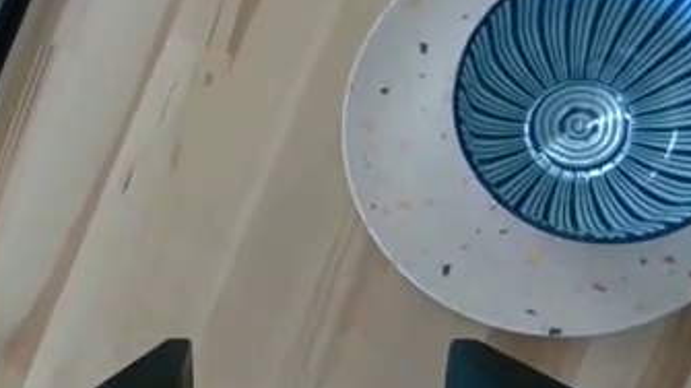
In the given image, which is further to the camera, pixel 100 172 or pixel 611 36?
pixel 100 172

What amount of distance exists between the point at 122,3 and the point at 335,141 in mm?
153

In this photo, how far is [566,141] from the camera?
316mm

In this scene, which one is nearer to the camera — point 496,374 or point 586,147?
point 496,374

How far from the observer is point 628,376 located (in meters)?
0.318

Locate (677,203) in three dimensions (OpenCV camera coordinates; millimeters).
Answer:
(127, 4, 272)

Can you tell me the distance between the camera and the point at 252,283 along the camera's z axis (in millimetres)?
348

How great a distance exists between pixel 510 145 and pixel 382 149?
6.5cm

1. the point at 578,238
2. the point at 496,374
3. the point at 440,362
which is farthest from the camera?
the point at 440,362

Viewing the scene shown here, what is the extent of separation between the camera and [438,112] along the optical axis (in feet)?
1.146

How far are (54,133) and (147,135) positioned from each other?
0.059m

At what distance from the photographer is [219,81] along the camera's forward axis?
0.371 m

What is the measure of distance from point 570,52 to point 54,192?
0.917ft

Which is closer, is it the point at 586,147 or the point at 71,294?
the point at 586,147

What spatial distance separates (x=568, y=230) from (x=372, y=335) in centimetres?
10.5

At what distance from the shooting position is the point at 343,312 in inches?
13.35

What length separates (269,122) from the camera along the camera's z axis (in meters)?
0.363

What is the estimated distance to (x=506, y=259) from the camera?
33.1 cm

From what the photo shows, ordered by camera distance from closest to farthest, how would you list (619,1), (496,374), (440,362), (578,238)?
(496,374), (578,238), (619,1), (440,362)

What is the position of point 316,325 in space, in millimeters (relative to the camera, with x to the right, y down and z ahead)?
(-15, 68, 340)

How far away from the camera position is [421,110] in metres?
0.351

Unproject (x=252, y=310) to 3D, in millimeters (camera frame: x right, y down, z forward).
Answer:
(-49, 62, 346)

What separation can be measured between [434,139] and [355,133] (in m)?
0.040
